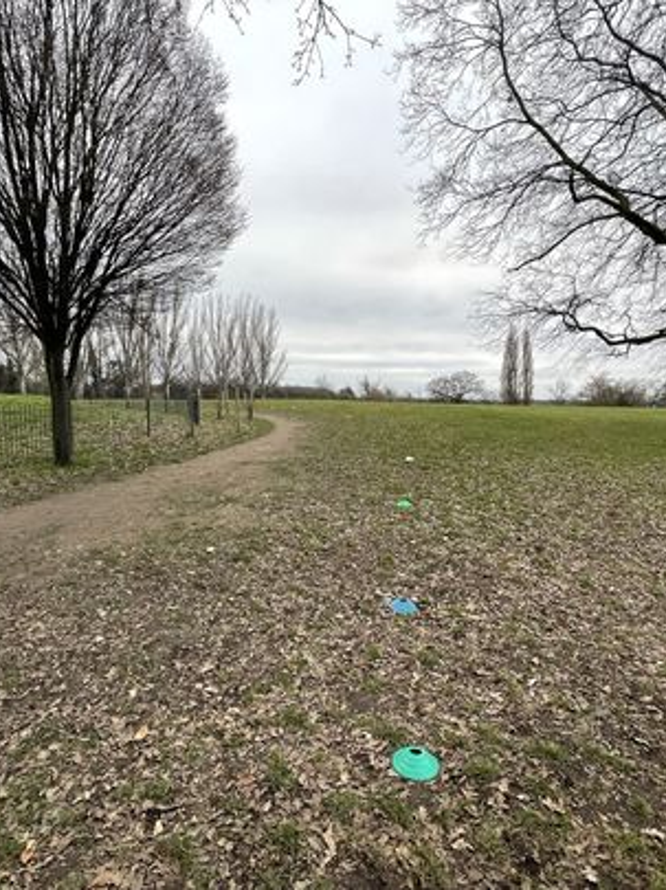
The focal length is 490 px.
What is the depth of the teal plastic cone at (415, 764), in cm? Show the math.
Opposite edges: (390, 764), (441, 764)
Actual span: about 24.6 cm
Span in pixels = 441 - 390 = 51 px
Distance from the camera = focal length * actual span / span in pixels = 490 * 24.6 / 51 = 236.4 cm
